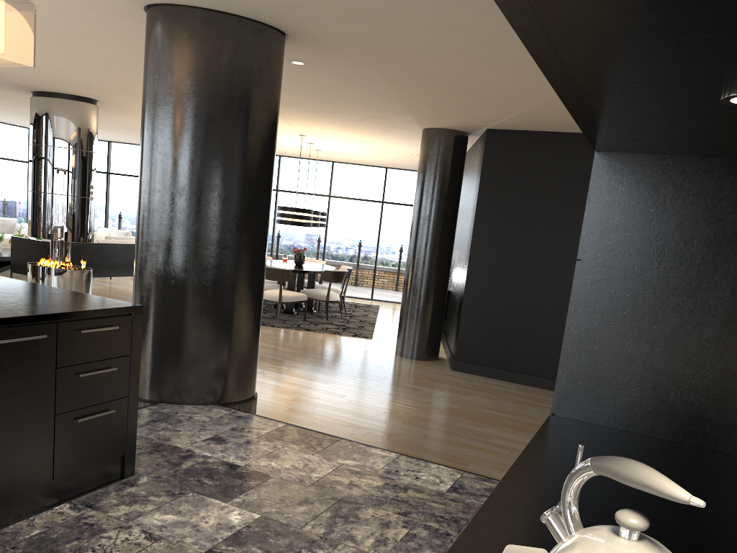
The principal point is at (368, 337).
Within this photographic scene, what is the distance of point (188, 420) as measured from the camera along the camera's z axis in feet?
13.1

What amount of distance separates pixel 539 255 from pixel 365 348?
248cm

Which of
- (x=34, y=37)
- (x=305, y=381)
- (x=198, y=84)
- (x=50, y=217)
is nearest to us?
(x=34, y=37)

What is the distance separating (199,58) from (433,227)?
402cm

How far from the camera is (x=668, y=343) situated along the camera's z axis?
1858 mm

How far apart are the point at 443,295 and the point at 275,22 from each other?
14.1 feet

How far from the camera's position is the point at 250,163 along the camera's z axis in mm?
4182

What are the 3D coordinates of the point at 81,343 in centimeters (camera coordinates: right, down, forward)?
(-122, 3, 270)

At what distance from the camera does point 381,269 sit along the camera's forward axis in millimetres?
13274

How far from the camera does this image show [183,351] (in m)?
4.25

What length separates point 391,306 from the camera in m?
12.8

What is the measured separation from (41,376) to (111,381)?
370 mm

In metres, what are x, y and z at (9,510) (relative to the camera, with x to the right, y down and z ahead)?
(-1.44, 0.69, 2.54)

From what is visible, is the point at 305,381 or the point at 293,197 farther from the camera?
the point at 293,197

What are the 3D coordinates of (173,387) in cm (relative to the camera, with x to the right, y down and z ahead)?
(-132, 34, 429)

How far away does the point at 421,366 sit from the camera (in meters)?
7.43

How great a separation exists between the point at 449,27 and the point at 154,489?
301cm

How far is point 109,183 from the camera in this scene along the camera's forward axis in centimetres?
1452

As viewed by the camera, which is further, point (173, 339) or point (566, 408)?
point (173, 339)

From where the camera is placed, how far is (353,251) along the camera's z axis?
1325cm

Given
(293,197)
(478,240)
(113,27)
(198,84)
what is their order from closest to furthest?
(198,84) → (113,27) → (478,240) → (293,197)

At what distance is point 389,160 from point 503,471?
27.4ft
